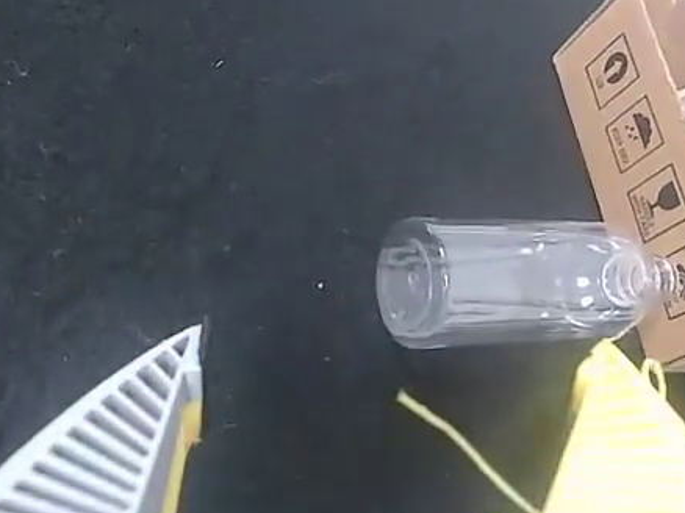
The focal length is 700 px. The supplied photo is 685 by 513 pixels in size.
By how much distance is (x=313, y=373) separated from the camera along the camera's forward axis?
232 mm

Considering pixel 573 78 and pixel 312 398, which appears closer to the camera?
pixel 312 398

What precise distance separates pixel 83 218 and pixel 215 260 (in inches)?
1.77

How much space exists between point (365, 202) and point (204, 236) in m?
0.07

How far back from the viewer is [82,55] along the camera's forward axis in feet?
0.83

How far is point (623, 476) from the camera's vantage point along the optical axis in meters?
0.10

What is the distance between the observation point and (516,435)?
0.820 feet

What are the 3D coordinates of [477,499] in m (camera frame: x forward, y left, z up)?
(0.233, -0.044, -0.079)

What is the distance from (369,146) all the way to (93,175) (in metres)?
0.11

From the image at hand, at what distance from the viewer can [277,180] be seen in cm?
26.1

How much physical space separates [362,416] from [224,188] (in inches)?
3.67

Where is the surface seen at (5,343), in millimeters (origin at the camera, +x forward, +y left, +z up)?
(201, 98, -25)

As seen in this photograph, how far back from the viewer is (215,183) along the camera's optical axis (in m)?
0.25

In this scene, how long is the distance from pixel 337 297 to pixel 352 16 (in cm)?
14.0

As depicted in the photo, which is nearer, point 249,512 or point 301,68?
point 249,512

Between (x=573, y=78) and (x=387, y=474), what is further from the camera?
(x=573, y=78)

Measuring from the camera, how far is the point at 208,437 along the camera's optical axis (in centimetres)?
21.0

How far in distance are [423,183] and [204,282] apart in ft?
0.34

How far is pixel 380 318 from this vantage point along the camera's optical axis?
0.25 meters

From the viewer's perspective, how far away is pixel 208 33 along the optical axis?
0.28 metres

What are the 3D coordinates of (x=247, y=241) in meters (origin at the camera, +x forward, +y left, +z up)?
(0.246, 0.033, 0.005)
